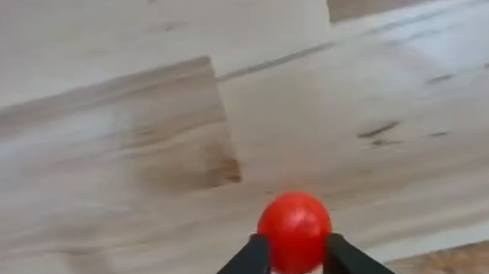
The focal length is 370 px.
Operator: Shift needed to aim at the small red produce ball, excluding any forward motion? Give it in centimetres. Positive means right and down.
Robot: -0.2, -0.8
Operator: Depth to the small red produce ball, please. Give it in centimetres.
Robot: 10.9
